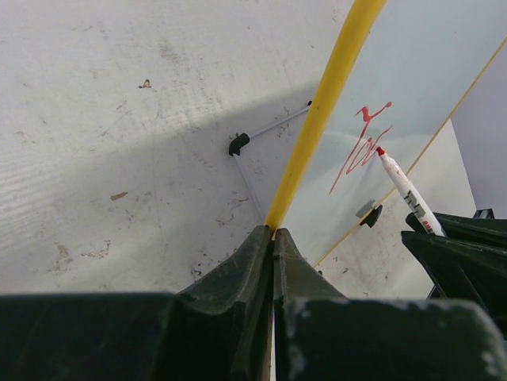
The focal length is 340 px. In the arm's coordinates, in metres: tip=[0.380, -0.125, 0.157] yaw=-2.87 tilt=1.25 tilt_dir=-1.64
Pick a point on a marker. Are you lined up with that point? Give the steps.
Marker: pixel (411, 196)
Where the gripper would land if lowered vertically: (138, 247)
Offset right in the picture ~ 0.114 m
Offset up in the picture ~ 0.034 m
Picture right, in the arm's axes = (cos(yaw), sin(yaw)) = (cos(-2.87), sin(-2.87)) = (-0.963, -0.268)
Picture up, in the arm's axes = (-sin(yaw), cos(yaw)) = (0.268, -0.963)
Move = offset right * picture right + offset up * picture up = 0.114 * (-0.963, -0.268) + 0.034 * (0.268, -0.963) = (-0.101, -0.063) m
New position = tip + move = (0.380, -0.125) + (-0.101, -0.063) = (0.279, -0.188) m
Distance to move = sqrt((-0.101)**2 + (-0.063)**2) = 0.119 m
Lined up (within 0.02 m)? 0.119 >= 0.02, so no
